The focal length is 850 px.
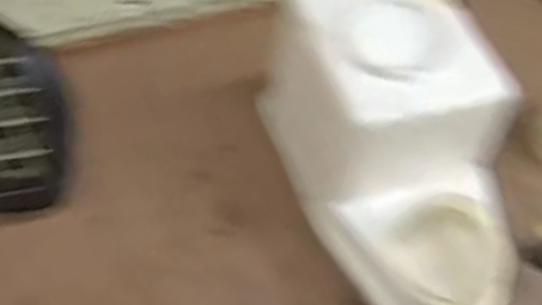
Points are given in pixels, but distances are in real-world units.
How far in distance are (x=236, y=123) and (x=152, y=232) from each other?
0.103 meters

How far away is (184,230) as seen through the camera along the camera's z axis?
21.48 inches

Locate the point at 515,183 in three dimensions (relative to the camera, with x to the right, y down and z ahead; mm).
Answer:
(165, 21, 600)

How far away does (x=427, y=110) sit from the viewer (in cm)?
48.6

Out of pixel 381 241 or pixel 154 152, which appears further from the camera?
pixel 154 152

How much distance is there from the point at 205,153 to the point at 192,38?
0.343 feet

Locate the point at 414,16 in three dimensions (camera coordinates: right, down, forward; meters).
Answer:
(0.087, -0.083, 0.522)

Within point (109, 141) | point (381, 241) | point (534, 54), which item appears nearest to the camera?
point (381, 241)

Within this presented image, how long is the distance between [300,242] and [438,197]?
89 millimetres

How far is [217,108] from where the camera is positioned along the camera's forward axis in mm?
603

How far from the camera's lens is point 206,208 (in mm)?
556

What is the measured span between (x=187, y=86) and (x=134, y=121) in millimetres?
50

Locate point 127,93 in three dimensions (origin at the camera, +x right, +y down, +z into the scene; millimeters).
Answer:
(-101, -41, 592)

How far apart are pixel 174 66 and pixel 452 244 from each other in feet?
0.758

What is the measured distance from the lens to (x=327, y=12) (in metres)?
0.516

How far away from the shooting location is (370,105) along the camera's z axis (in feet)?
1.590

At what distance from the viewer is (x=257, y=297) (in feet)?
1.721

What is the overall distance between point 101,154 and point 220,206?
87mm

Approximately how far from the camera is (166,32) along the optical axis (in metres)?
0.638

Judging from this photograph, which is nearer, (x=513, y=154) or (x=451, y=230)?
(x=451, y=230)

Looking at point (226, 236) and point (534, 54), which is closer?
point (226, 236)

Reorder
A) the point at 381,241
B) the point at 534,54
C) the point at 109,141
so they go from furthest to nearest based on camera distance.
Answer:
the point at 534,54 > the point at 109,141 > the point at 381,241

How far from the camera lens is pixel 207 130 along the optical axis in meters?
0.590
